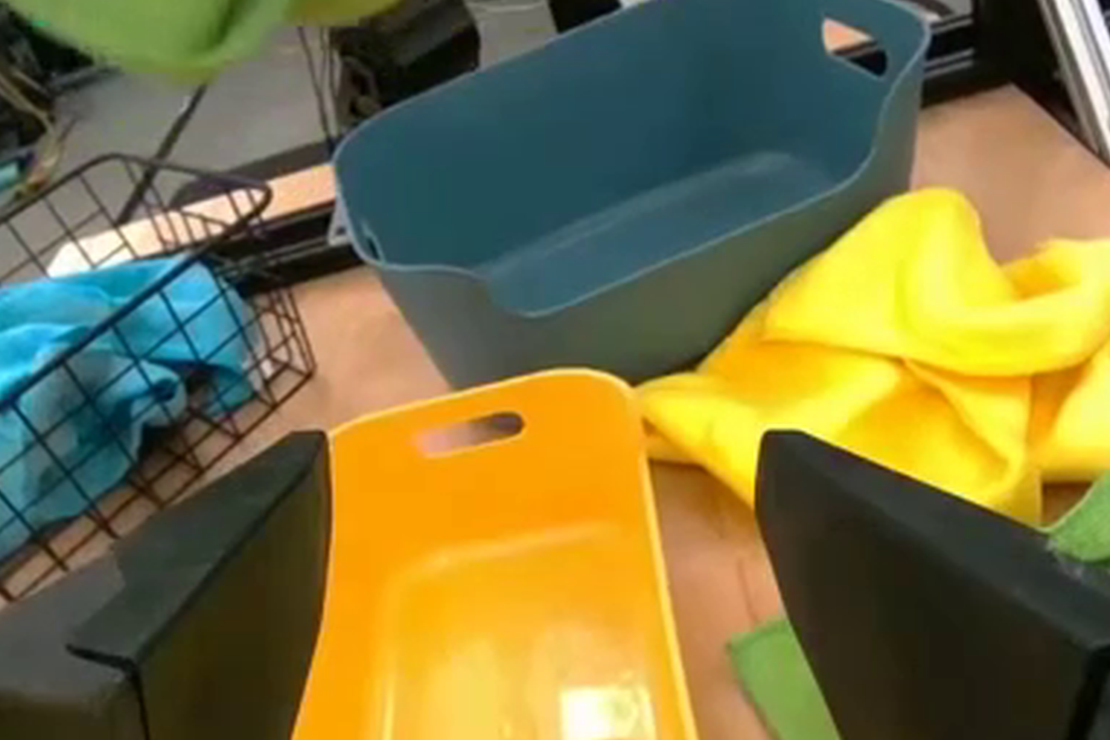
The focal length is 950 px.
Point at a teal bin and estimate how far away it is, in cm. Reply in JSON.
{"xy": [654, 173], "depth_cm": 57.8}
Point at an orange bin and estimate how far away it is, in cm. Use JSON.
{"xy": [482, 581], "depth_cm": 40.9}
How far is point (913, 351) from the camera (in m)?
0.38
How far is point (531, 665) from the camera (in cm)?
37.3
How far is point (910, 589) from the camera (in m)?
0.08
